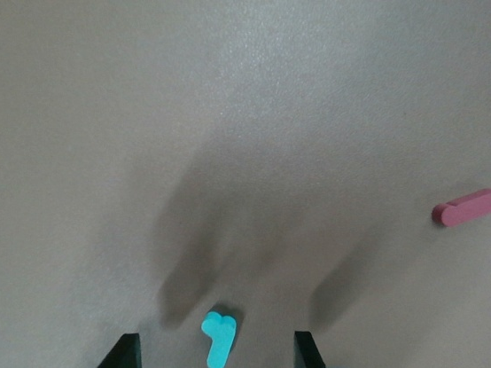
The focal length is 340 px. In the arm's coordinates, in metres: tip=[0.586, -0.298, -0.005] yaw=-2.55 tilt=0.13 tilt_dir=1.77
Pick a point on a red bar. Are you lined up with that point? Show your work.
Red bar: at (470, 207)
Spot straight below the gripper: (217, 346)
Gap right in the image ~ 0.111 m
Gap up in the image ~ 0.066 m
Image right, in the arm's axes = (cos(yaw), sin(yaw)) = (cos(-2.55), sin(-2.55)) = (-0.830, -0.558)
Image up, in the arm's axes = (-sin(yaw), cos(yaw)) = (0.558, -0.830)
Move = gap right * image right + gap up * image up = 0.111 * (-0.830, -0.558) + 0.066 * (0.558, -0.830) = (-0.055, -0.117) m
Target = tip + move = (0.586, -0.298) + (-0.055, -0.117) = (0.531, -0.415) m
Distance to move = sqrt((-0.055)**2 + (-0.117)**2) = 0.129 m
Lined up (within 0.02 m)? 0.129 >= 0.02, so no
